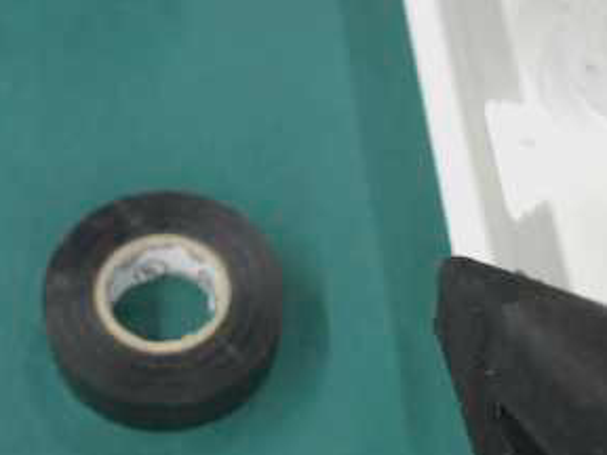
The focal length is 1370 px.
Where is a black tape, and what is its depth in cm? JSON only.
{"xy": [152, 390], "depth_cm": 36.3}
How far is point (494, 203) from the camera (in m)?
0.40
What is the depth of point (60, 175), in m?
0.42
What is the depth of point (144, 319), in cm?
39.3
